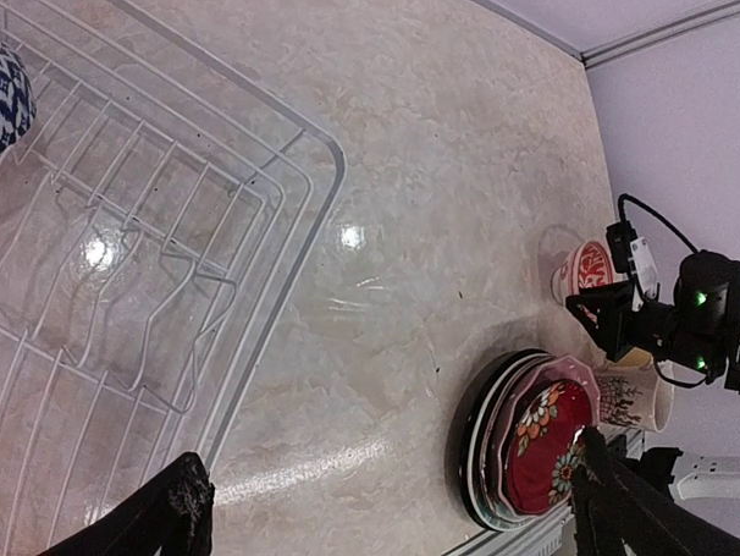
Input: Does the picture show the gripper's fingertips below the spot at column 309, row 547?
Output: no
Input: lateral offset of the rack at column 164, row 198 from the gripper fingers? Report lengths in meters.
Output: left by 0.162
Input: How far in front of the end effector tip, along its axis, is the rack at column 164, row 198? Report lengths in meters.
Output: 0.219
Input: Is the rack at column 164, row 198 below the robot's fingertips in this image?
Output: no
